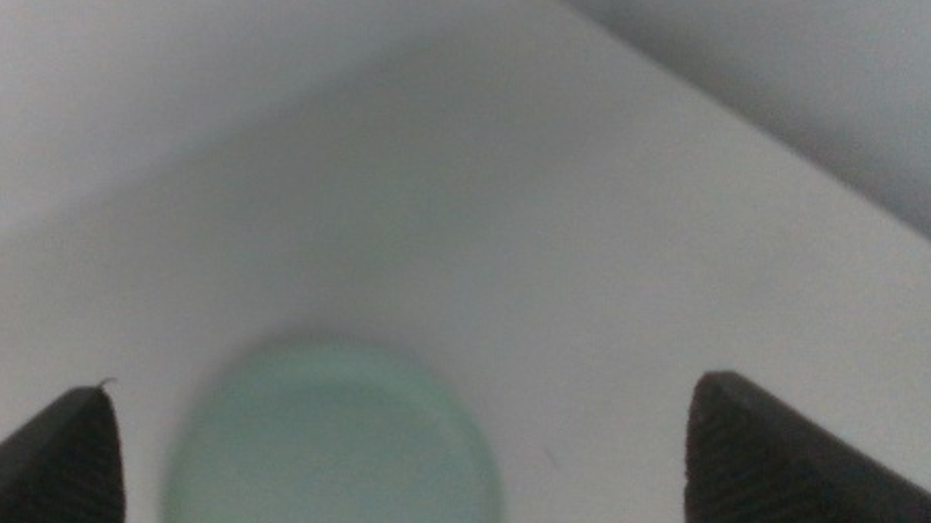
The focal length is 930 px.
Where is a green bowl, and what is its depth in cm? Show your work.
Location: (331, 470)
Edges: (171, 459), (493, 459)
Size in pixels = 493 − 171 = 322 px
Real size ≈ 19.1 cm
Depth = focal length × real size ÷ size in pixels = 930 × 19.1 ÷ 322 = 55.2 cm
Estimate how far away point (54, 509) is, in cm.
9.6
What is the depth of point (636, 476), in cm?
56.0
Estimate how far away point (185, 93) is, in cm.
68.1
